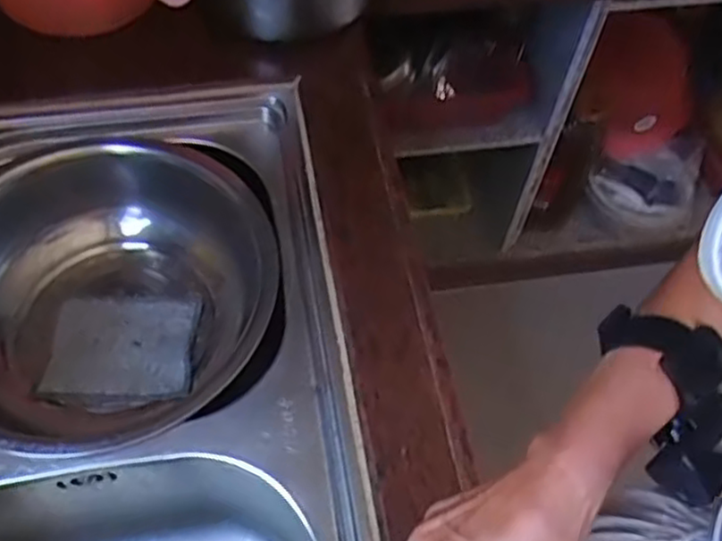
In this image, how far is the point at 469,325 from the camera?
1.649 meters

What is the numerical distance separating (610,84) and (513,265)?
424 millimetres

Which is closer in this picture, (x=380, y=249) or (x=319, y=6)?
(x=380, y=249)

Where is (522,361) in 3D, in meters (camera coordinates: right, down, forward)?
(0.388, 0.219, 1.709)

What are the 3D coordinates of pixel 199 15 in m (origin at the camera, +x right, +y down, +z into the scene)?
(-0.162, -0.256, 0.707)

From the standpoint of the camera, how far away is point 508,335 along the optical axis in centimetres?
168.1

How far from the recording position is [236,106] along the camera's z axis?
733mm

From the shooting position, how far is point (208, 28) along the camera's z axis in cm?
72.1

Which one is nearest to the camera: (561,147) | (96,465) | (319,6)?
(96,465)

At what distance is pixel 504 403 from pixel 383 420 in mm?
1259

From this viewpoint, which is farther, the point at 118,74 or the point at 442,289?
the point at 442,289

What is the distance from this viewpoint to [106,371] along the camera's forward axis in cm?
67.4

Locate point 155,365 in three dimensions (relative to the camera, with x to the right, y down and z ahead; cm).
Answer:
(-19.7, 9.2, 67.6)

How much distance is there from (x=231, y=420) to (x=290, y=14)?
0.407 meters

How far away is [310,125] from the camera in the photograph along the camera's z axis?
69.4cm

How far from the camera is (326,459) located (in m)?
0.541

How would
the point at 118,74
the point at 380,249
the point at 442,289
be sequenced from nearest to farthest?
the point at 380,249, the point at 118,74, the point at 442,289

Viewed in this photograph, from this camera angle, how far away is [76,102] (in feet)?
2.337

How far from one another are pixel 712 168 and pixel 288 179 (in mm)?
1156

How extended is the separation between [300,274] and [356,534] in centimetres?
22.7

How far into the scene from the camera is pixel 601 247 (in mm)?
1584

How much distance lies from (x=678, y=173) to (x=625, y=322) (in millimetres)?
1267

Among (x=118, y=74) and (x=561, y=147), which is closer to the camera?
(x=118, y=74)
